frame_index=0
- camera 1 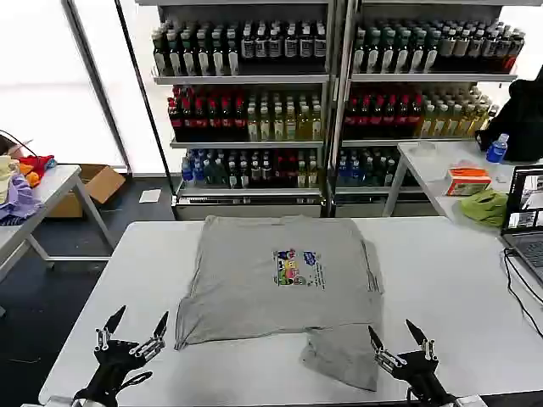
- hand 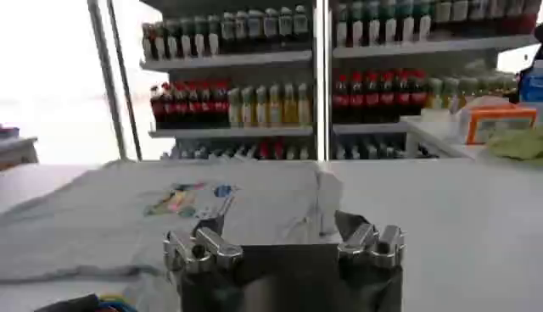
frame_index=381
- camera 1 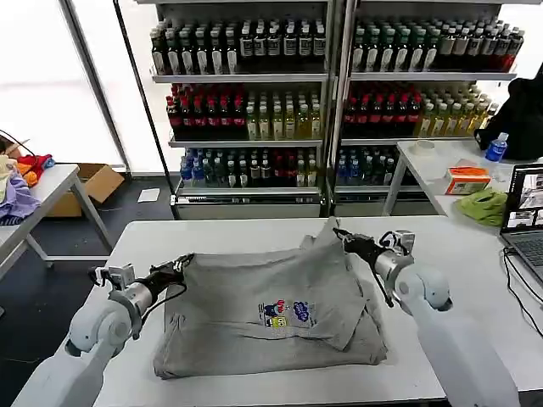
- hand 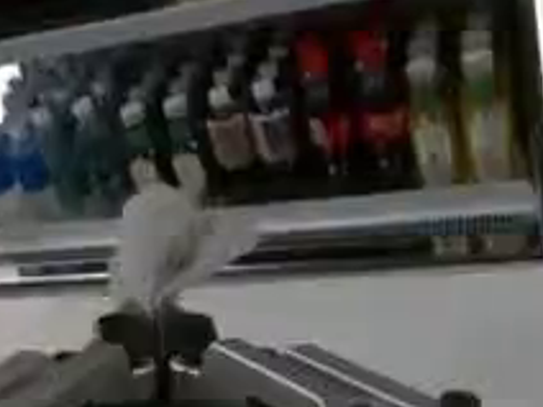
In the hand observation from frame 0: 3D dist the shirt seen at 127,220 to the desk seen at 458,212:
52 centimetres.
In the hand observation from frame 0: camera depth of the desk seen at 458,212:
43 centimetres.
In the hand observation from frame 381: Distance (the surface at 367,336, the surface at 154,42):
113 centimetres.
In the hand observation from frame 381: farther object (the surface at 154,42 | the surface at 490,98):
The surface at 154,42.
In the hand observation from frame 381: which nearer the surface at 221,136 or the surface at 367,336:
The surface at 367,336.
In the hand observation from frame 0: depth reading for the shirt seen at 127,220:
45 centimetres.
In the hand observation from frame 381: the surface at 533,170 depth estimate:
120 centimetres.
